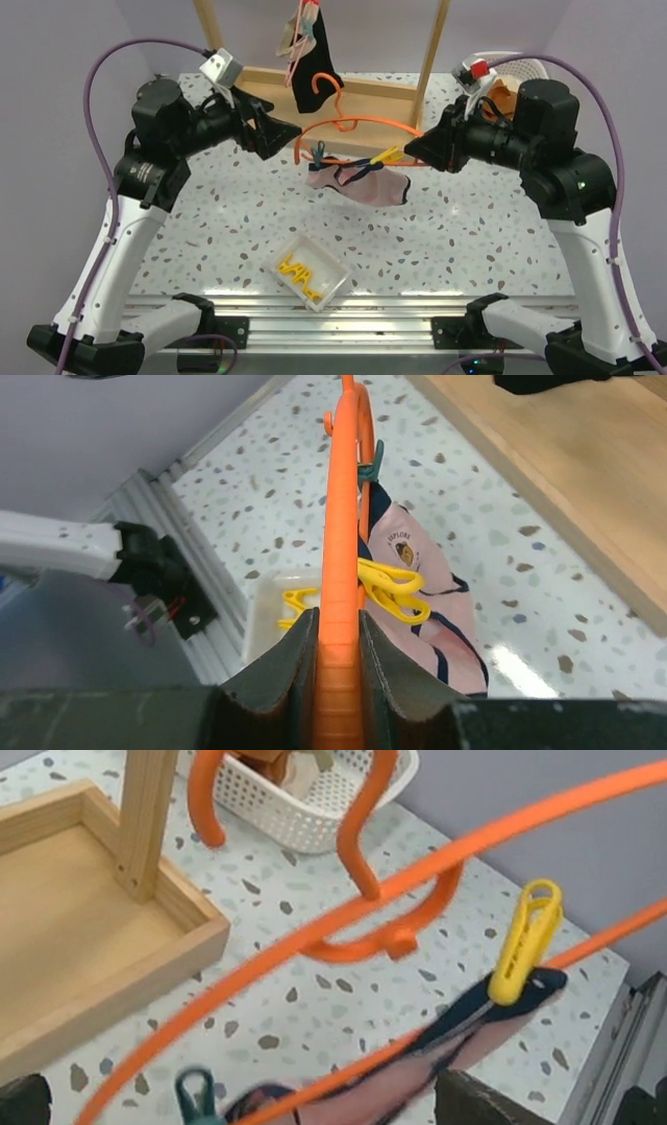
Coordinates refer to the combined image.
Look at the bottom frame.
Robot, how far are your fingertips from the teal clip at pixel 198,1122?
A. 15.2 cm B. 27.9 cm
A
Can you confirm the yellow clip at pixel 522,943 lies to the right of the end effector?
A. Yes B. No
A
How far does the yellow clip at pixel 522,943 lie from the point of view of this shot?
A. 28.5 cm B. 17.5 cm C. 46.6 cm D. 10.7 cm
A
